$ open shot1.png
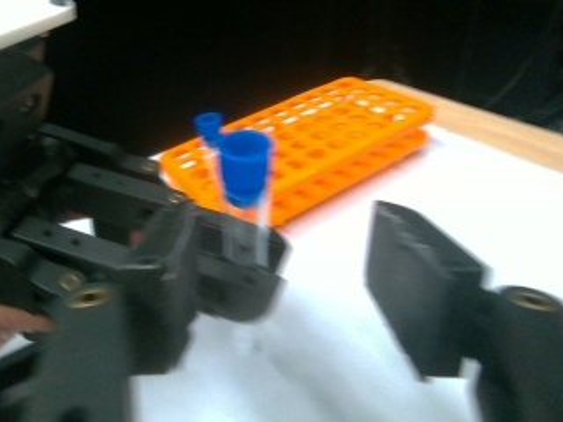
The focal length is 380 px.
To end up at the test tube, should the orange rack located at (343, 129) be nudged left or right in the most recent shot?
left
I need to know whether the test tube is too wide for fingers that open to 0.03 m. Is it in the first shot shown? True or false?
false
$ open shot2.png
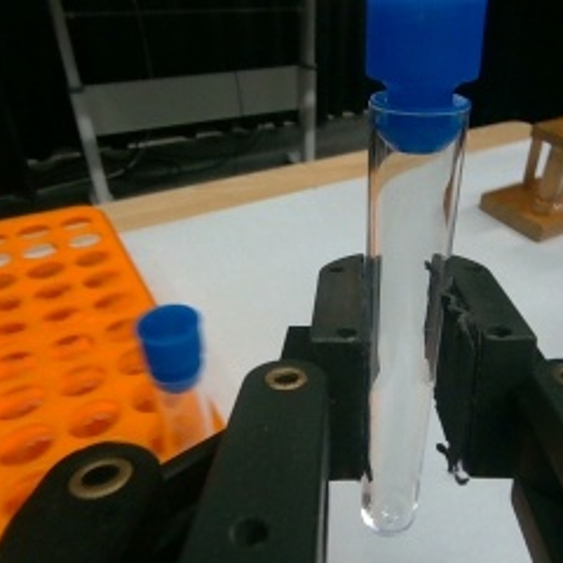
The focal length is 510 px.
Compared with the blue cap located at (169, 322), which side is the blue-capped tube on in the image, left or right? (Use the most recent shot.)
right
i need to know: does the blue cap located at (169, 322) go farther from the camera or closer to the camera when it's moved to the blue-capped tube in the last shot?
closer
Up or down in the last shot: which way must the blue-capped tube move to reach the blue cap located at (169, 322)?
down
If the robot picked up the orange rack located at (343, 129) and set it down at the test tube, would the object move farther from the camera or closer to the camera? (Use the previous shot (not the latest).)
closer
